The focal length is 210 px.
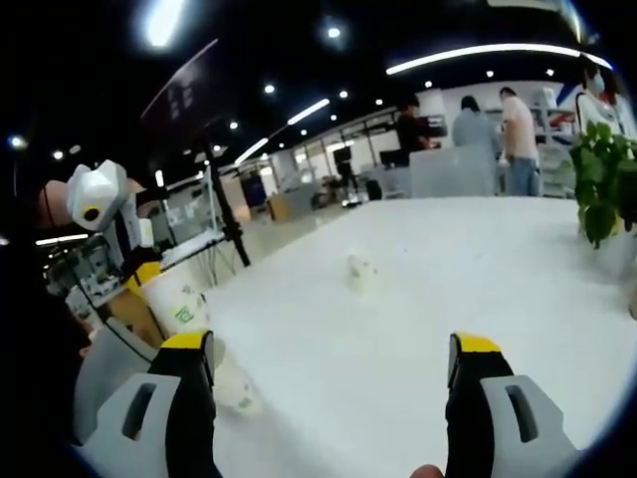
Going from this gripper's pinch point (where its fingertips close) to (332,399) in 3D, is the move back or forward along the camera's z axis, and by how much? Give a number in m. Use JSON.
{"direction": "forward", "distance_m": 0.081}

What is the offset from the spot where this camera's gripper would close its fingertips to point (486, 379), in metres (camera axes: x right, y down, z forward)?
(0.048, -0.004, -0.078)

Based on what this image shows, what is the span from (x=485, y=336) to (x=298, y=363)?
0.918ft

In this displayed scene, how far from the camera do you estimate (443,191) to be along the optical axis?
0.98 metres

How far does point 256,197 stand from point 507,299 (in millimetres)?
6333

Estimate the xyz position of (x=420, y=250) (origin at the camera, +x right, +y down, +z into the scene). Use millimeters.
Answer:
(240, 21, 519)

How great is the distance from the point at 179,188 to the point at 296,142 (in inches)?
152.49

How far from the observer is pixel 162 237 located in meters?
5.03

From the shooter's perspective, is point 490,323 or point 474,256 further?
point 474,256

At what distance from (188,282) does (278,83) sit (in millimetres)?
4249

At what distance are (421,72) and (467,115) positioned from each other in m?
2.89

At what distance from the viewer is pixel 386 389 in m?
0.20

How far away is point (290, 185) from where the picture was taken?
596.0cm

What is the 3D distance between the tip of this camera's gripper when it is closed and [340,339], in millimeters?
211

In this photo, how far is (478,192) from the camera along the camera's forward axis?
2.757 feet

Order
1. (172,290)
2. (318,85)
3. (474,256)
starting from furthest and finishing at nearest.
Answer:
(318,85), (474,256), (172,290)

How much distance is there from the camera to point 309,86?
11.364 feet

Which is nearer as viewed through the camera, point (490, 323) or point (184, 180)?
point (490, 323)

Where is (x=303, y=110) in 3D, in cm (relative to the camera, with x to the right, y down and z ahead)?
(-63.2, -321.3, 438.2)

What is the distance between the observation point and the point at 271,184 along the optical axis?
588.5 centimetres

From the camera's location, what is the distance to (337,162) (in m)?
4.92

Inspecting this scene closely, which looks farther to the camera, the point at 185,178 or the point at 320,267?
the point at 185,178

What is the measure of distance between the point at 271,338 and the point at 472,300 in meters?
0.36

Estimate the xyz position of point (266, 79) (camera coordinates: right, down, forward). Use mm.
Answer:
(-1117, -2901, 2802)

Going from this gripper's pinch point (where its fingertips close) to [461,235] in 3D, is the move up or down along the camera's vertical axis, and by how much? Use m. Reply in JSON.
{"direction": "up", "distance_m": 0.075}

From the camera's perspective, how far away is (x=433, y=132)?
2.49 metres

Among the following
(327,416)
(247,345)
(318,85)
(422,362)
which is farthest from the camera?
(318,85)
